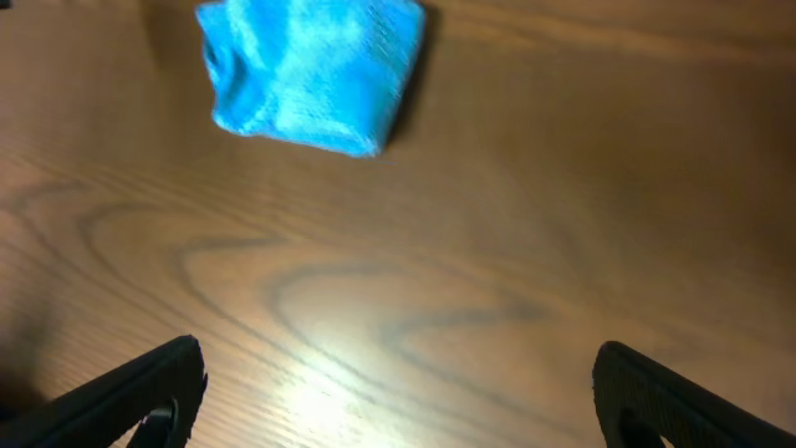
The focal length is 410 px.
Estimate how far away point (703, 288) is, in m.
0.238
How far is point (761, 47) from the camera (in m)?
0.251
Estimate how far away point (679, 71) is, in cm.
26.1
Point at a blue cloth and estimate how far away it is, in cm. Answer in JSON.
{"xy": [311, 57], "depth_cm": 28.5}
